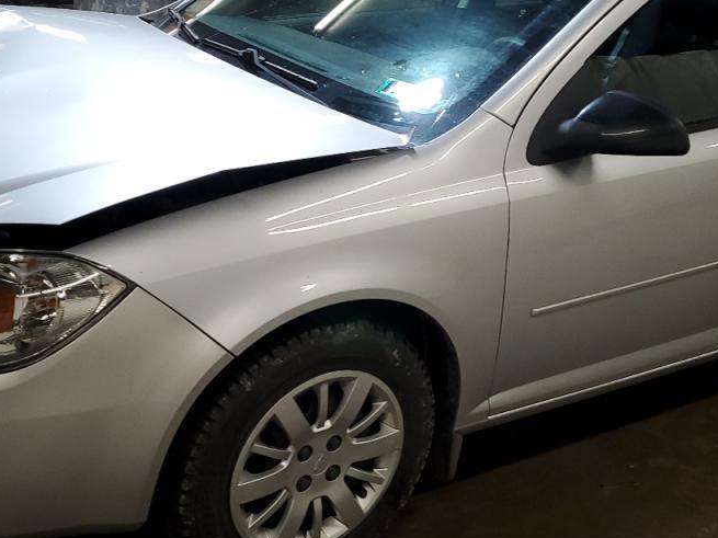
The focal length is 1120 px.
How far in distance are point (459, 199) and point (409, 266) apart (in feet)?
0.61

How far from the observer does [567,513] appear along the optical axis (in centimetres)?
281

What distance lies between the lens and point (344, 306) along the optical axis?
2.26 m

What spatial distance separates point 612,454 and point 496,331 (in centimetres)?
82

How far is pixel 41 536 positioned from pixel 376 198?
90 cm

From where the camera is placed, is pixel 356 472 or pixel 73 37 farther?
pixel 73 37

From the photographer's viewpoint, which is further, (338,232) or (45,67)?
(45,67)

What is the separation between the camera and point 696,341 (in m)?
2.98

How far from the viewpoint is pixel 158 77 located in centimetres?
260

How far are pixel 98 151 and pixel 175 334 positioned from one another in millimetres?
426

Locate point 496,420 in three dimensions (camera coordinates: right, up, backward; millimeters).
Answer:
(323, -355, -2642)

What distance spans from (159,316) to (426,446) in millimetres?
772

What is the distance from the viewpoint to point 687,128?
276 centimetres

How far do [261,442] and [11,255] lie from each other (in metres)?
0.62

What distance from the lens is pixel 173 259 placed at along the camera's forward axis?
80.2 inches

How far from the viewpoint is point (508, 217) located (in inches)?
94.4

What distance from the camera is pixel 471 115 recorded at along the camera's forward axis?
95.6 inches

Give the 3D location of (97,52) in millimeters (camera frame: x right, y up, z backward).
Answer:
(-647, 537, -2753)

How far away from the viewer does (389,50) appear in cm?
273

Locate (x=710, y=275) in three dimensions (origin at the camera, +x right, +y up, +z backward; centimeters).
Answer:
(91, -2, -287)

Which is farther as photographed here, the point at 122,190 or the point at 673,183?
the point at 673,183
